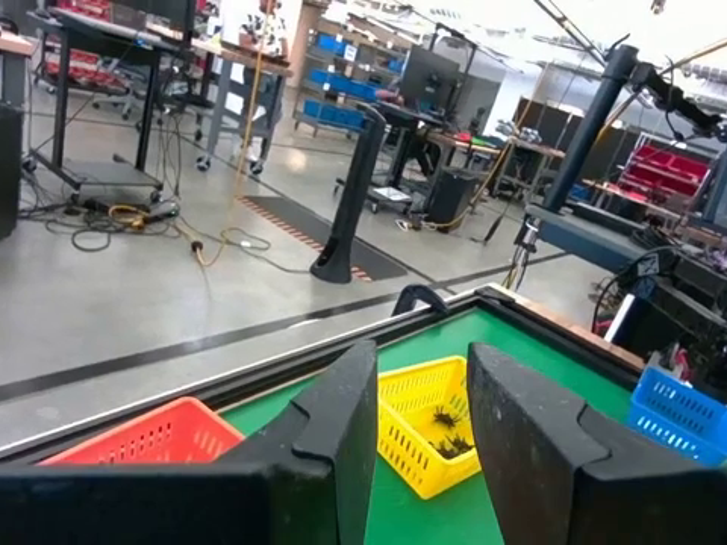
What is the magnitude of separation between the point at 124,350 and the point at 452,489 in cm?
168.2

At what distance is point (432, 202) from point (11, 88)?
307.3cm

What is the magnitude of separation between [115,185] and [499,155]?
11.452ft

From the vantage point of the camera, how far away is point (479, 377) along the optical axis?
0.308 ft

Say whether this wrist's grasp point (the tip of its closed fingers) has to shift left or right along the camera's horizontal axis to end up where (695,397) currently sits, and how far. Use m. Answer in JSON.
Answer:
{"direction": "right", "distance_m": 0.439}

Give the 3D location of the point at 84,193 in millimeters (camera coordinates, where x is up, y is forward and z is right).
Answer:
(454, 2847, -1595)

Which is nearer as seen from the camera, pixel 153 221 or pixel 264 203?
pixel 153 221

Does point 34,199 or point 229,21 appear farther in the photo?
point 229,21

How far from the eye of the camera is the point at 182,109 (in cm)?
422.8

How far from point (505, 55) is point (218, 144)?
9.700ft

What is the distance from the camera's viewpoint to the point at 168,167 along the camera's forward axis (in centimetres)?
374.3

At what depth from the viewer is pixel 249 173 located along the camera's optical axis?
4.42m

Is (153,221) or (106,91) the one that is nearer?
(153,221)

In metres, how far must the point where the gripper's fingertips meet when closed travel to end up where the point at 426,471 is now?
0.31

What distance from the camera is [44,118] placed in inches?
140.34

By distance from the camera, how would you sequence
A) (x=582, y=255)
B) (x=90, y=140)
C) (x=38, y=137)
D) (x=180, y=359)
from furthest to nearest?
(x=90, y=140), (x=38, y=137), (x=180, y=359), (x=582, y=255)

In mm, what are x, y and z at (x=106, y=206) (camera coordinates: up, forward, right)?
(372, 2814, -1449)

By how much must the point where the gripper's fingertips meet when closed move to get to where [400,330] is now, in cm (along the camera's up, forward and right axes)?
(-6.0, 56.5, 3.8)

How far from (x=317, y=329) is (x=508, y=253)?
8.788ft

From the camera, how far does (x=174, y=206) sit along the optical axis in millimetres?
3088

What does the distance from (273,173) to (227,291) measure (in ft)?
7.91

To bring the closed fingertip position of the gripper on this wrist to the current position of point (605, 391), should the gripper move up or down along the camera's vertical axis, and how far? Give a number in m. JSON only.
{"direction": "down", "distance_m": 0.153}

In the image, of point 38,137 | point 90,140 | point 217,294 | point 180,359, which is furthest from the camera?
point 90,140

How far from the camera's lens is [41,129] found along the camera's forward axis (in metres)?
3.38

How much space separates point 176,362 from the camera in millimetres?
1826

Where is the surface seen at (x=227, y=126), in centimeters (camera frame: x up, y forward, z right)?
(137.0, 465.0, -126.6)

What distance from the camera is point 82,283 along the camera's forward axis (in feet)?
7.00
